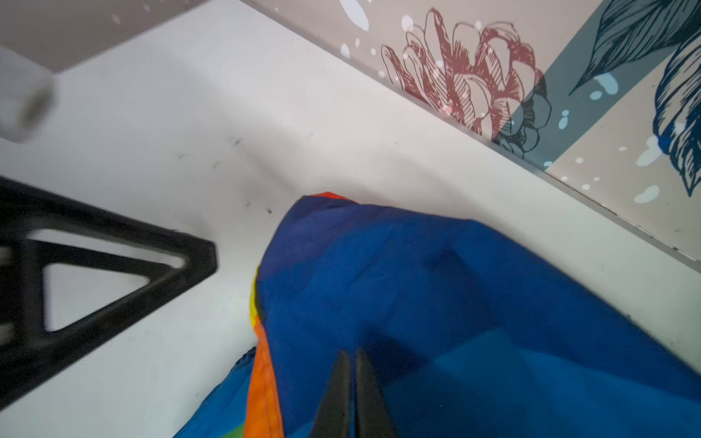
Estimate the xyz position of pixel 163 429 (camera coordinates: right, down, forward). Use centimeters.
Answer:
(-13.9, 14.7, 19.3)

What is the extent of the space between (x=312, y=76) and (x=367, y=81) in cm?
8.4

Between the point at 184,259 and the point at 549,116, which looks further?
the point at 549,116

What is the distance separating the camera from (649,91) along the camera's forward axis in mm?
274

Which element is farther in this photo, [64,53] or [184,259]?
[64,53]

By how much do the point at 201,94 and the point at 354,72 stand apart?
0.721ft

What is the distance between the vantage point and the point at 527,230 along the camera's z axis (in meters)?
0.311

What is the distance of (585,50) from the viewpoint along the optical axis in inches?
11.01

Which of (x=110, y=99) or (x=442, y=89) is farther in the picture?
(x=442, y=89)

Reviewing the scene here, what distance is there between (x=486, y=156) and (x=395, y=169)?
0.455 ft

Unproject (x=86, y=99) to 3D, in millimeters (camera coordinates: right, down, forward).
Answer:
(-319, -136, 308)

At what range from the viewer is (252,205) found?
27.8 cm

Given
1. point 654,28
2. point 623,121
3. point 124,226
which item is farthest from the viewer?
point 623,121

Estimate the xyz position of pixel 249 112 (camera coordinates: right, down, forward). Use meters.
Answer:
(-0.133, -0.131, 0.332)

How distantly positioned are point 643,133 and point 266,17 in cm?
55.3

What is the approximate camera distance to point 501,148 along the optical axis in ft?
1.298

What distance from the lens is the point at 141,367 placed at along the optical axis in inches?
8.14

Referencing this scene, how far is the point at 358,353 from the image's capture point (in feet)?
0.295

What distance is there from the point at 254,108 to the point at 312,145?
0.305 ft

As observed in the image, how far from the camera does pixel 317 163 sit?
1.026 ft

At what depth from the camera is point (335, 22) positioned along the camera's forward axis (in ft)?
1.351

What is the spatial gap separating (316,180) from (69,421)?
26.9 cm

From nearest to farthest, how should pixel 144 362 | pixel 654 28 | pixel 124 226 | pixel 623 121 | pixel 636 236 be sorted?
pixel 124 226, pixel 144 362, pixel 654 28, pixel 623 121, pixel 636 236
